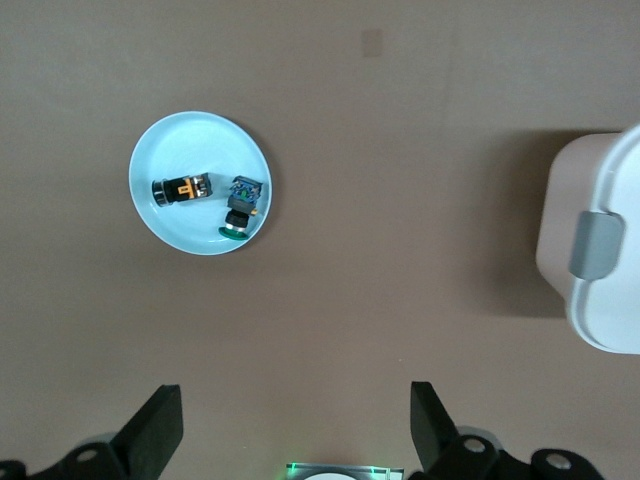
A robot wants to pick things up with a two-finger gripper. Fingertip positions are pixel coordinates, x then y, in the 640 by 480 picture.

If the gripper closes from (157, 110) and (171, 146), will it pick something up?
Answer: Yes

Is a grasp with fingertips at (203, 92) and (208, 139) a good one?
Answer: Yes

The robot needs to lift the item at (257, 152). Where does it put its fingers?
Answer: [[226, 189], [278, 183]]

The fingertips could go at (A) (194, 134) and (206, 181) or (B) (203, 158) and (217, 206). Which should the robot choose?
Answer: B

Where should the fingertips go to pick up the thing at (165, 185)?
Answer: [[182, 167], [191, 204]]

